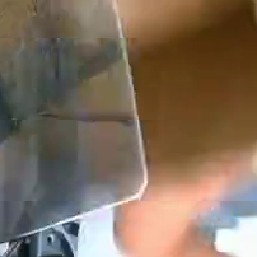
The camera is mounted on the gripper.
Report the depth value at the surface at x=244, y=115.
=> 217 millimetres
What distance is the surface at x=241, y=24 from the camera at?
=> 234 millimetres
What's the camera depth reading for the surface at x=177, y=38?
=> 244 millimetres
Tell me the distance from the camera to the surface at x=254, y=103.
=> 217 millimetres
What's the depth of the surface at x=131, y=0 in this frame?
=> 224 millimetres
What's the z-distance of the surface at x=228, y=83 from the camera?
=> 225 millimetres
